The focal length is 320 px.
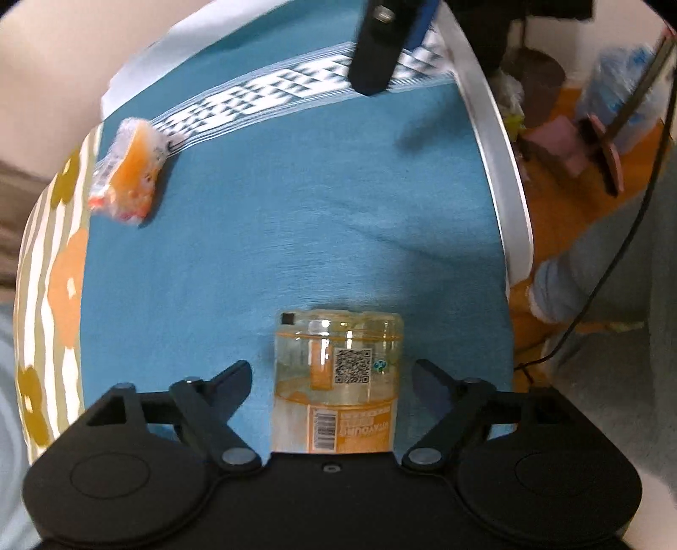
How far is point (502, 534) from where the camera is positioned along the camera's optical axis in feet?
0.118

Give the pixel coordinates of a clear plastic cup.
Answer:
[336,380]

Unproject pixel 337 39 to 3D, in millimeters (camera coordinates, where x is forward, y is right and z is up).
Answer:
(205, 5, 218)

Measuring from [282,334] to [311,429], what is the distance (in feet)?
0.134

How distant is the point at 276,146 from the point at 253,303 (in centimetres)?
11.3

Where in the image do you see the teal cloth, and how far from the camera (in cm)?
(295, 233), 19.2 cm

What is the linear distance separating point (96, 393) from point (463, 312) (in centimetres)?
33.3

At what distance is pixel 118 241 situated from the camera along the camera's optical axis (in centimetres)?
25.4

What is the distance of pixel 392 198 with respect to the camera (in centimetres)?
17.5

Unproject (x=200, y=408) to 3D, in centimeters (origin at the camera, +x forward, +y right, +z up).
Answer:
(8.1, -3.8, -3.3)

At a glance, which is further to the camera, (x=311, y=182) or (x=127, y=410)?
(x=311, y=182)

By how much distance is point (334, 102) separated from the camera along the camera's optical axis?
19.7 cm

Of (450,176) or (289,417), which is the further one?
(450,176)

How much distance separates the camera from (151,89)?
0.930 ft

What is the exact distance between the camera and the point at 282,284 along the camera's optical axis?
190 mm

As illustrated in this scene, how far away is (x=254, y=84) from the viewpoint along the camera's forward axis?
225 mm

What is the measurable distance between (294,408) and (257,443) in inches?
3.31

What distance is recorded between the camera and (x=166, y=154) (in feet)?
0.805

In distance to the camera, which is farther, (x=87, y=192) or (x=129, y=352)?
(x=87, y=192)
